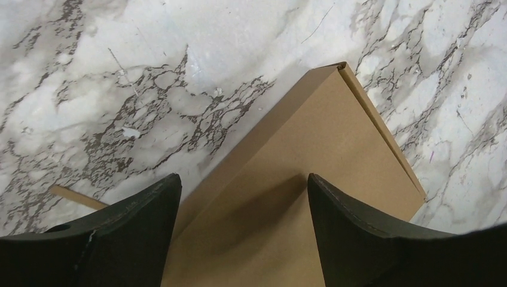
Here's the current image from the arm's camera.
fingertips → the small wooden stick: 9.8 centimeters.
